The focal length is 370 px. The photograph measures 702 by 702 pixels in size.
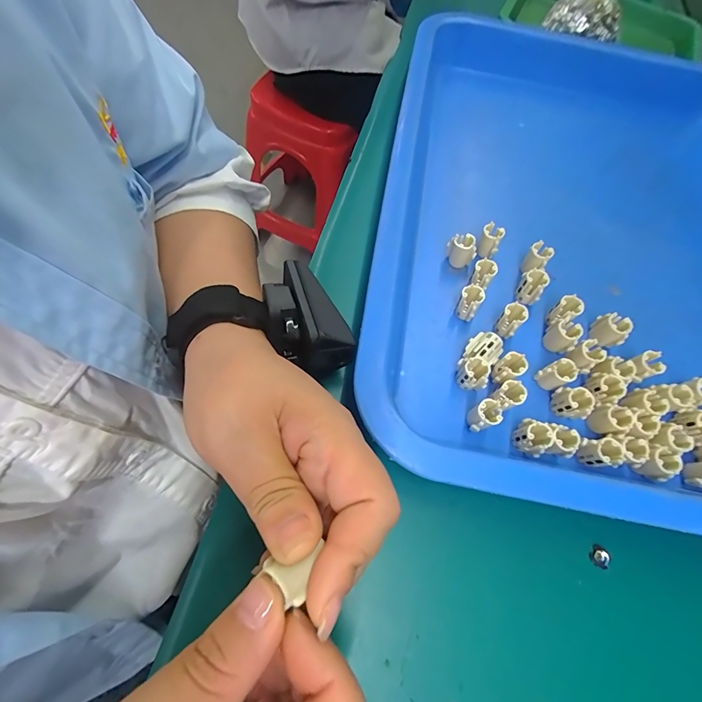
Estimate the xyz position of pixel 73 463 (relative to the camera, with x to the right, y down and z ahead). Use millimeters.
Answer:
(-129, 52, 172)

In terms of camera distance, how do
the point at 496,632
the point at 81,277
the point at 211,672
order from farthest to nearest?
the point at 496,632, the point at 81,277, the point at 211,672

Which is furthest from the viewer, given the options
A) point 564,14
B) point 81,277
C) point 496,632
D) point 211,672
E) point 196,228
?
point 564,14

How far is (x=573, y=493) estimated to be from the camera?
173 millimetres

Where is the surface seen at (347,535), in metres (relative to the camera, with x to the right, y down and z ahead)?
(-0.001, 0.060, 0.121)

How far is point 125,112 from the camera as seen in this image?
20.7 centimetres

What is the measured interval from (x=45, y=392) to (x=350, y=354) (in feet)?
0.449

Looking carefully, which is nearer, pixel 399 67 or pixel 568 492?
pixel 568 492

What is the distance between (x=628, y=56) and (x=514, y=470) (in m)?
0.417

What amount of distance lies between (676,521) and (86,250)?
0.952 feet

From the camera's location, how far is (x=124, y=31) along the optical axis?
203 mm

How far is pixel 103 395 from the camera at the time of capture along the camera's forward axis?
17.8cm

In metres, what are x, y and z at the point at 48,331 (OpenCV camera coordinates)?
(-0.120, -0.008, 0.147)

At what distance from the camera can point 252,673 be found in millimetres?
104

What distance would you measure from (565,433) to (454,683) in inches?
5.18

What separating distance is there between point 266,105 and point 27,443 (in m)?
0.925

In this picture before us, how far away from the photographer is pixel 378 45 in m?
0.717

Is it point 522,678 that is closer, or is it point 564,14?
point 522,678

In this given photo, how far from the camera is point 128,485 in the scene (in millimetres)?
230

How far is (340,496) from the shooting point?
0.130 metres

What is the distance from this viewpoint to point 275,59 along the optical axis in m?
0.764

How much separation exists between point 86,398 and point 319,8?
2.705 feet

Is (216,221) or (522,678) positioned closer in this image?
(522,678)
